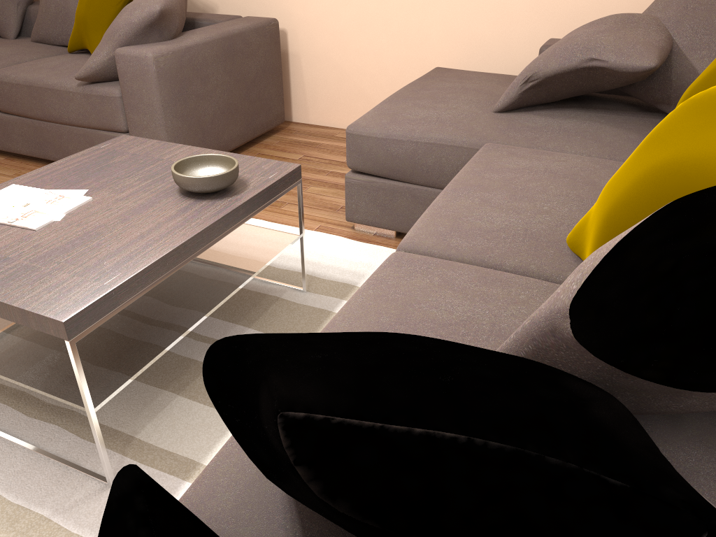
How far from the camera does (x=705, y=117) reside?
1.33m

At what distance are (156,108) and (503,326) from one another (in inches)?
98.7

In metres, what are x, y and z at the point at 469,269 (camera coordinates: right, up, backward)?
(0.29, 0.00, -1.63)

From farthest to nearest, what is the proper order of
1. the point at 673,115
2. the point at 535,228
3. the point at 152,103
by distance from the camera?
1. the point at 152,103
2. the point at 535,228
3. the point at 673,115

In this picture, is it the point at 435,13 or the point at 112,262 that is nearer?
the point at 112,262

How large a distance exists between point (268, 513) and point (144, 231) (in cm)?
109

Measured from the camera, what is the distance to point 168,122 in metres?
3.31

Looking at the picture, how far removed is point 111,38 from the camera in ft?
10.6

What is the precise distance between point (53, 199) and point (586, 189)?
1730 mm

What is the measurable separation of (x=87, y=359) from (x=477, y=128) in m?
1.77

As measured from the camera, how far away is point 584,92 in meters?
2.74

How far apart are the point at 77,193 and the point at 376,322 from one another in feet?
4.04

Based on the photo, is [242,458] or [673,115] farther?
[673,115]

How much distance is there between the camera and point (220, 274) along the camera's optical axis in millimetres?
2172

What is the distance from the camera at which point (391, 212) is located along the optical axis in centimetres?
289

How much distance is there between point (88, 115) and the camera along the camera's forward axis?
11.3 ft

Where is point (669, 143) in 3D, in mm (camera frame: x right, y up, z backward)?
(659, 264, -1311)

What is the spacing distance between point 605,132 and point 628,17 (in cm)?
58

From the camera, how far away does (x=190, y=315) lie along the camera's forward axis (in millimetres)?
1952

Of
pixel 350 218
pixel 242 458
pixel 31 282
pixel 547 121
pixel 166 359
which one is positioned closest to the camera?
pixel 242 458

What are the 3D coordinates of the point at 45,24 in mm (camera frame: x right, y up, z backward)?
(-2136, 1668, -4243)

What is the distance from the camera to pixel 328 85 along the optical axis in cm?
437

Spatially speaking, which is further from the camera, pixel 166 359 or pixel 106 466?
pixel 166 359
